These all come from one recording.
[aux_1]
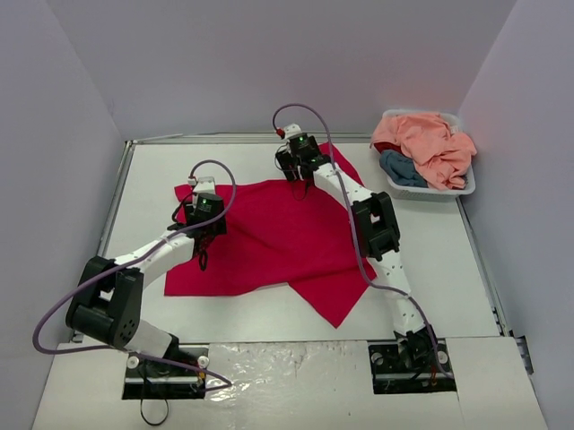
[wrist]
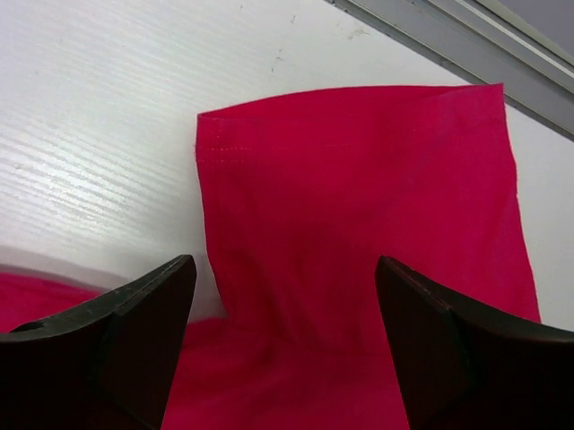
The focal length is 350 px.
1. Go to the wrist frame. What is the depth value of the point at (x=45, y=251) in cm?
about 15.4 cm
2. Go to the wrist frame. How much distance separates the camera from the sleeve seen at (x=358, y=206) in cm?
about 19.4 cm
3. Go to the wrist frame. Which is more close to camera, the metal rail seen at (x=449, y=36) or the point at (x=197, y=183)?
the point at (x=197, y=183)
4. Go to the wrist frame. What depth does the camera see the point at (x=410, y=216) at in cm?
about 20.4 cm
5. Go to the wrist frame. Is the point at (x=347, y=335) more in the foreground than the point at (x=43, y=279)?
no
